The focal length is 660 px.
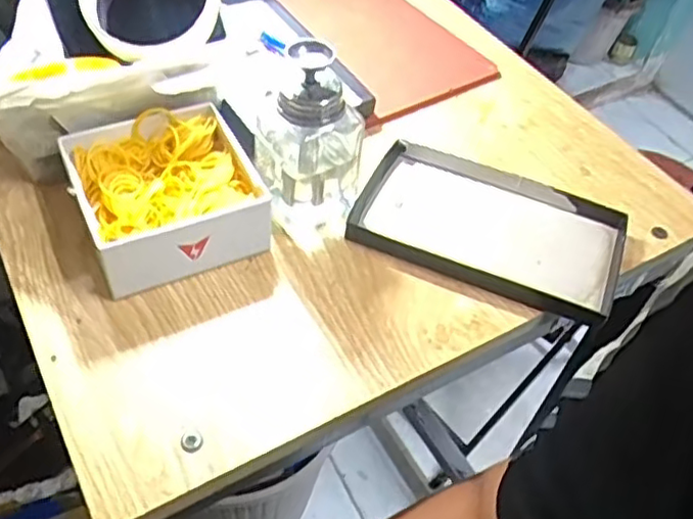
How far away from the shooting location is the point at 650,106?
4.855 ft

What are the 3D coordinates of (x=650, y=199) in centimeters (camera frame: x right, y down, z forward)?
(21.9, -4.3, 47.7)

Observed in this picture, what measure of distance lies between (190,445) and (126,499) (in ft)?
0.13

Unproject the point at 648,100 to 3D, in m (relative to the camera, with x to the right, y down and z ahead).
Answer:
(0.716, -0.377, 1.564)

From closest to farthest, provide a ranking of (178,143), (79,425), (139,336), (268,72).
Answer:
(79,425), (139,336), (178,143), (268,72)

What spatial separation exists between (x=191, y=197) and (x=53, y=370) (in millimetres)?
126

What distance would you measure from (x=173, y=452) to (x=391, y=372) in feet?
0.41

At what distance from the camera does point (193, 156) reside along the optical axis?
42.5 centimetres

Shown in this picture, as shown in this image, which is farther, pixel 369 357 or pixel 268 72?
pixel 268 72

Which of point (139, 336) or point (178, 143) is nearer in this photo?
point (139, 336)

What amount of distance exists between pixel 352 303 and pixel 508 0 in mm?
967

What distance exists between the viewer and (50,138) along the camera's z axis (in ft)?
1.33

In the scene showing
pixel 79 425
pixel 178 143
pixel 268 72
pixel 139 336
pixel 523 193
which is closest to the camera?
pixel 79 425

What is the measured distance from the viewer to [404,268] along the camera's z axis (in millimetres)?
424

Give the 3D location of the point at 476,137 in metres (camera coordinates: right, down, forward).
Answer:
(0.101, -0.095, 0.514)

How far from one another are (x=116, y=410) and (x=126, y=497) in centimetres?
4.8

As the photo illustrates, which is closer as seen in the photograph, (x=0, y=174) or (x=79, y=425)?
(x=79, y=425)

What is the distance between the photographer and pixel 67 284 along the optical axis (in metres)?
0.39

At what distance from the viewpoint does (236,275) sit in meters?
0.41

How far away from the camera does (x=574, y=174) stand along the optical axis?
0.50 metres

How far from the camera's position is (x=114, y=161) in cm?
41.5

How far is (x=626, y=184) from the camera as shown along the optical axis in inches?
19.14

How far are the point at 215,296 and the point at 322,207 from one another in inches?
3.80
